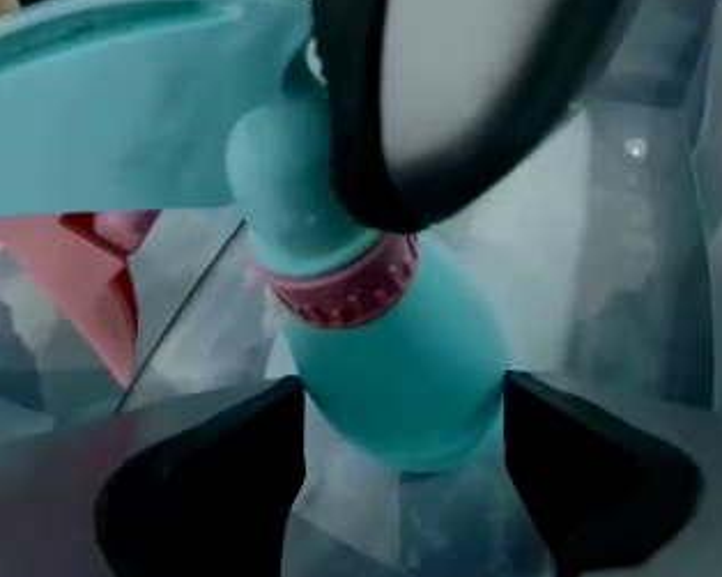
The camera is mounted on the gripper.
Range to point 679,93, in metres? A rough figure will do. 0.20 metres
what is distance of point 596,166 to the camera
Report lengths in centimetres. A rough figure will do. 22 centimetres
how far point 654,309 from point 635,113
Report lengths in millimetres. 192 millimetres
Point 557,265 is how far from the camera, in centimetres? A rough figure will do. 20 centimetres
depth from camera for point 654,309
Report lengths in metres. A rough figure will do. 0.17 metres
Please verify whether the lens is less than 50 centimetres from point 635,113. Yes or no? Yes
